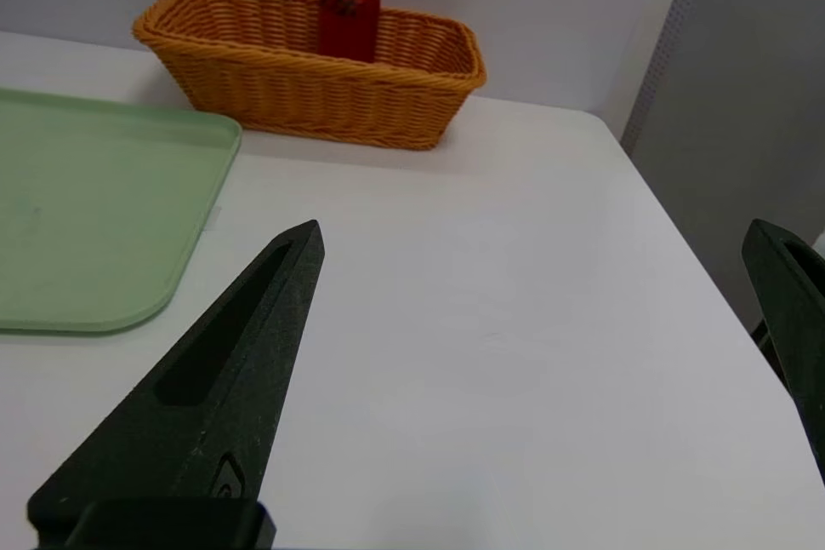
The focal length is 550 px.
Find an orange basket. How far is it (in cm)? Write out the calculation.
Pixel: (416, 77)
Edges: (138, 39), (471, 90)
Apparent size = √((471 − 138)² + (90 − 39)²) = 337 px
True size ≈ 26.3 cm
Depth = focal length × true size ÷ apparent size = 550 × 26.3 ÷ 337 = 42.9 cm
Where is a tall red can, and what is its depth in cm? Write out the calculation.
Pixel: (344, 8)
Edges: (319, 3), (380, 7)
Apparent size = √((380 − 319)² + (7 − 3)²) = 61 px
True size ≈ 5.6 cm
Depth = focal length × true size ÷ apparent size = 550 × 5.6 ÷ 61 = 50.5 cm
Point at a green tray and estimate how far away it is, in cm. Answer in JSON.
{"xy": [80, 180], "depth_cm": 40.2}
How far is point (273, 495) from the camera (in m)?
0.255
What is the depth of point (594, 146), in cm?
63.5
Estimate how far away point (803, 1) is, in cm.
72.1
